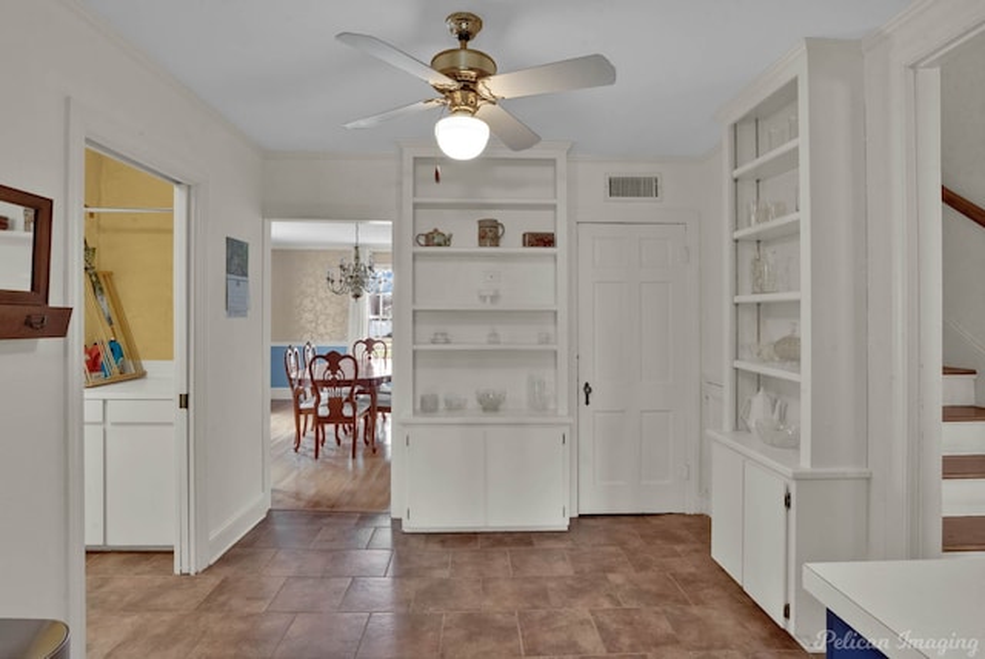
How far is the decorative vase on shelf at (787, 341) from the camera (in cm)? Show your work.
Endpoints: (790, 322), (790, 362)
Real size ≈ 19.6 cm
Size in pixels = 362 - 322 = 40 px
Focal length ≈ 550 px
Distance from the camera = focal length × real size / size in pixels = 550 × 19.6 / 40 = 269.5 cm
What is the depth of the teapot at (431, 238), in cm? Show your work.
Endpoints: (415, 237), (452, 237)
Real size ≈ 25.1 cm
Size in pixels = 452 - 415 = 37 px
Distance from the camera = focal length × real size / size in pixels = 550 × 25.1 / 37 = 373.1 cm
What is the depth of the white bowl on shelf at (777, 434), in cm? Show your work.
Endpoints: (756, 432), (799, 438)
Real size ≈ 20.8 cm
Size in pixels = √((799 - 756)² + (438 - 432)²) = 43 px
Distance from the camera = focal length × real size / size in pixels = 550 × 20.8 / 43 = 266.0 cm
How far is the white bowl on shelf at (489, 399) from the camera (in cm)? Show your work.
Endpoints: (476, 398), (506, 398)
Real size ≈ 19.9 cm
Size in pixels = 506 - 476 = 30 px
Distance from the camera = focal length × real size / size in pixels = 550 × 19.9 / 30 = 364.8 cm
